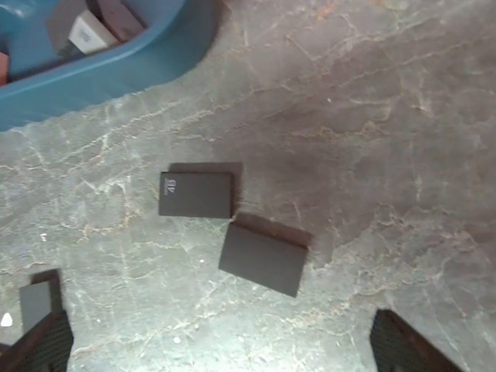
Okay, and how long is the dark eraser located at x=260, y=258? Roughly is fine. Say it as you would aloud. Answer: four centimetres
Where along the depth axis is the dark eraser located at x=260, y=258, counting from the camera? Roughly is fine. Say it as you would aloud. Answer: seventeen centimetres
